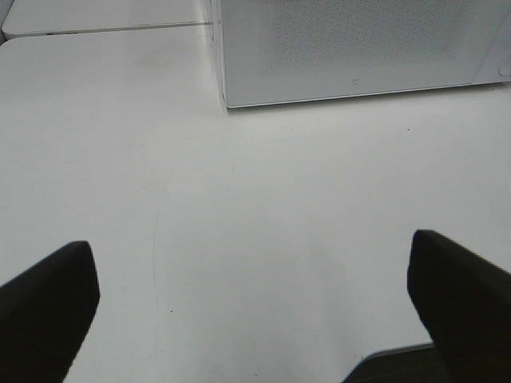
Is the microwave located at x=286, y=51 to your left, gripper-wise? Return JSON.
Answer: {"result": false}
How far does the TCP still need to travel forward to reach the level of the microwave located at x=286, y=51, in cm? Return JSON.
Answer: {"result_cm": 39.1}
